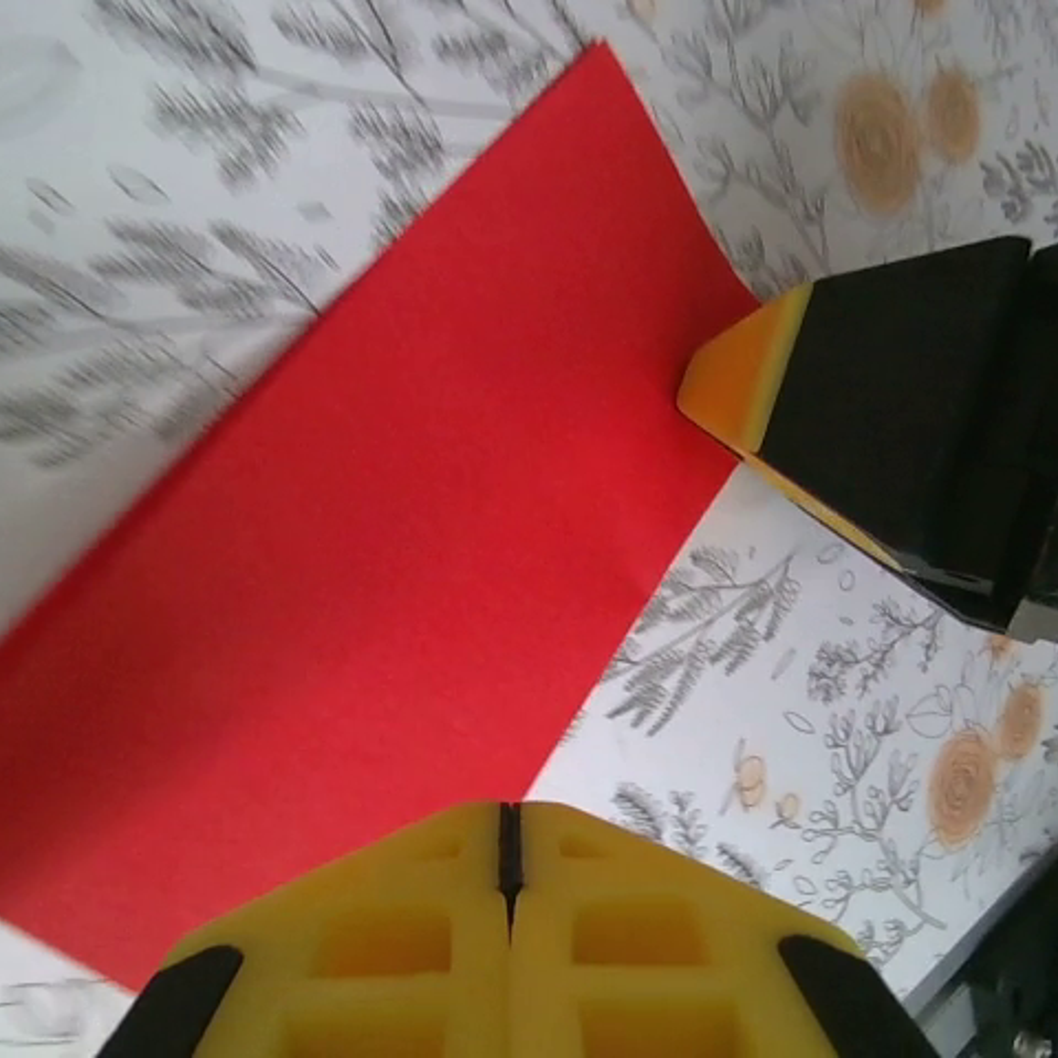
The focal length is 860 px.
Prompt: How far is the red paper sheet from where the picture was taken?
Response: 6.2 inches

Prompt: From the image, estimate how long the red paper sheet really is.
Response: 7.6 inches

